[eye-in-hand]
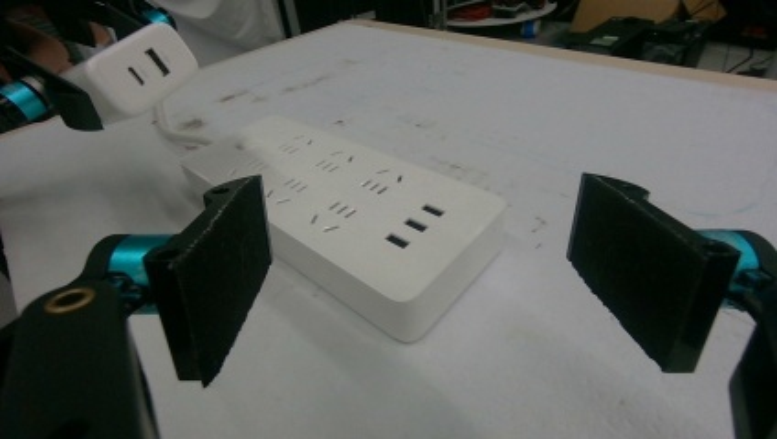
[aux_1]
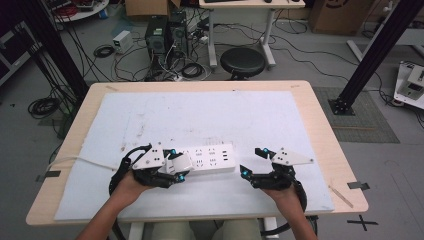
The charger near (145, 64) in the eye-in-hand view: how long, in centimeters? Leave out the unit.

4.8

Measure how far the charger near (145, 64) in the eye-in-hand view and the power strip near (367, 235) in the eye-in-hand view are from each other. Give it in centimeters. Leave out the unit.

12.6

